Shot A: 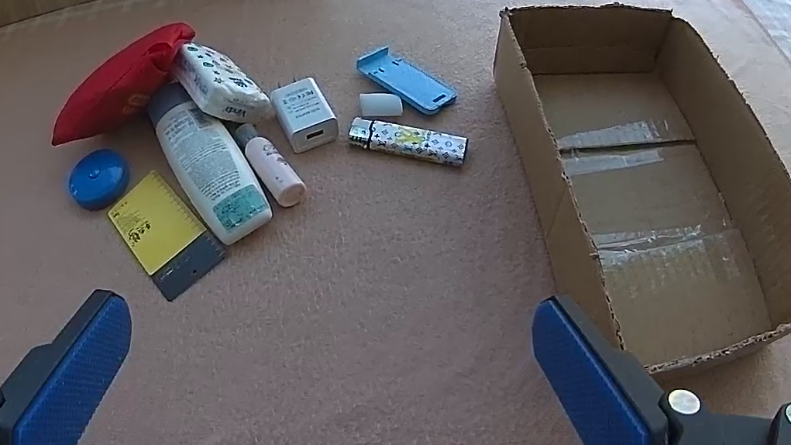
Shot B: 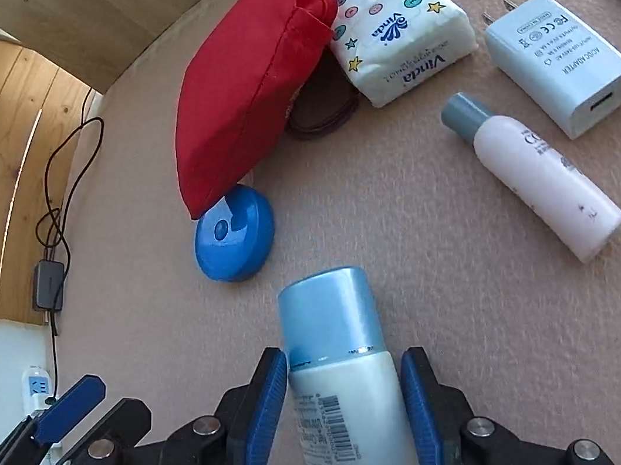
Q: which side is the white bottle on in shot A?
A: left
